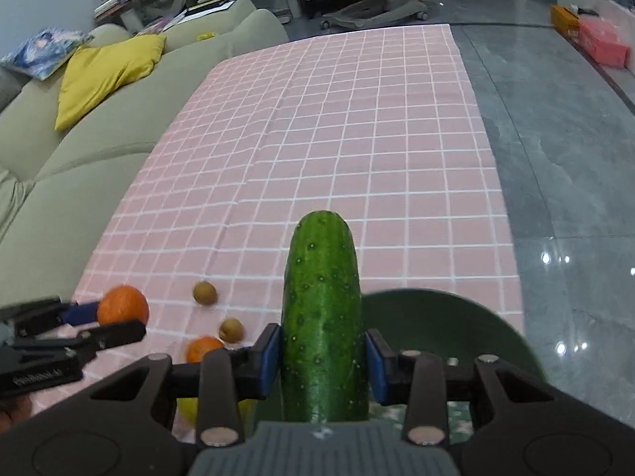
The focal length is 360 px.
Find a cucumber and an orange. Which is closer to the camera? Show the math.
Cucumber: at (324, 379), depth ~ 11.6 cm
Orange: at (123, 303), depth ~ 22.7 cm
Depths: 11.6 < 22.7
Closer: cucumber
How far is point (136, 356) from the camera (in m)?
0.360
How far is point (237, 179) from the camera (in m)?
0.497
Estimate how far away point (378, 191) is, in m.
0.413
